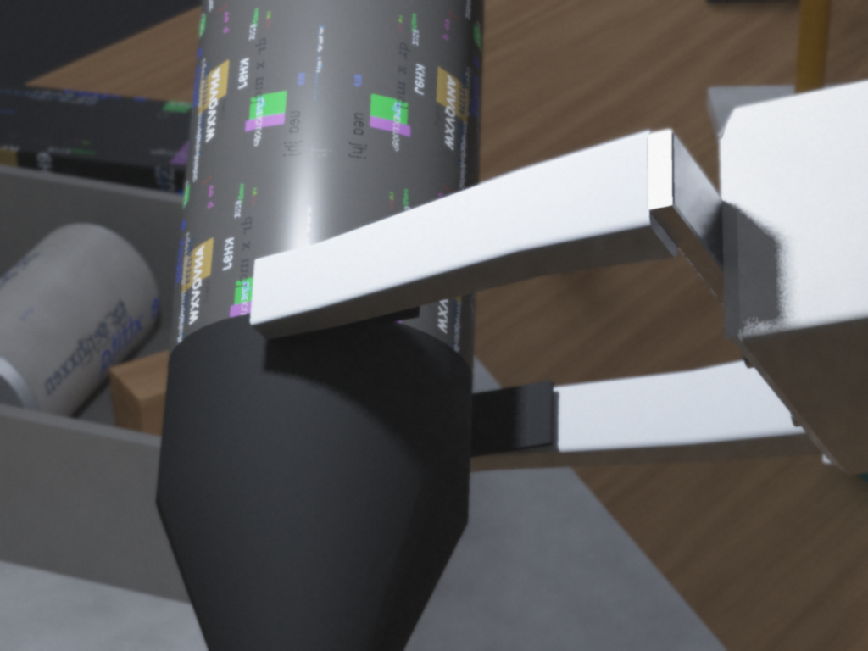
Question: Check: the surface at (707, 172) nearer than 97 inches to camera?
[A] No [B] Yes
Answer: [B] Yes

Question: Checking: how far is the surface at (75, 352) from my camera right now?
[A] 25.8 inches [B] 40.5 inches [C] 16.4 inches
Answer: [B] 40.5 inches

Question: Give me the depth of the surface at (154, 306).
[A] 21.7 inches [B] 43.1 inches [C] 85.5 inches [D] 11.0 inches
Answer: [B] 43.1 inches

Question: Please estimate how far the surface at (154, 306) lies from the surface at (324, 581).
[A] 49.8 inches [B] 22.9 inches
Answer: [B] 22.9 inches

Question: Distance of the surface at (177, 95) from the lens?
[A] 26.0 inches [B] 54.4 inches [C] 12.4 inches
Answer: [B] 54.4 inches

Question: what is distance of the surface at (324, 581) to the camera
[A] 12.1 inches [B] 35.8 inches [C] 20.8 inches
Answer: [C] 20.8 inches

